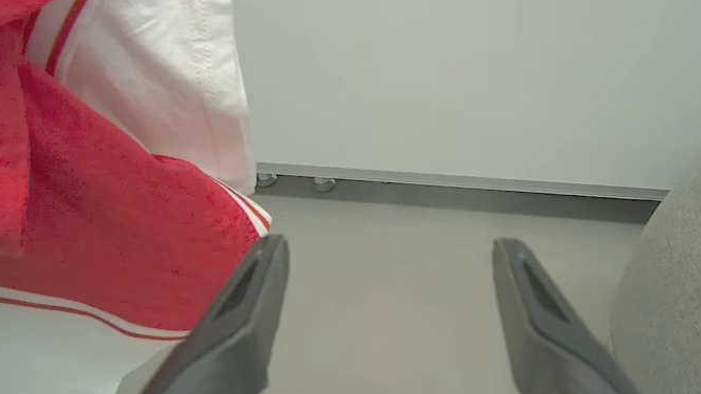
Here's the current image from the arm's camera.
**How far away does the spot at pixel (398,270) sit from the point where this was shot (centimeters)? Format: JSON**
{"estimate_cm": 69.3}

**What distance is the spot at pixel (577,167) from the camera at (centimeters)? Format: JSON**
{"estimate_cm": 66.6}

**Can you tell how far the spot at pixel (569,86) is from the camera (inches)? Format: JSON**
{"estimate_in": 23.7}

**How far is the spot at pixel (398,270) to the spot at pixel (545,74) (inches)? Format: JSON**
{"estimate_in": 12.2}

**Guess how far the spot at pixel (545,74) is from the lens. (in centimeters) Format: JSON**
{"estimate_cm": 59.8}

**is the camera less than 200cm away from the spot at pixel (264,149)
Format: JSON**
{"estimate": true}

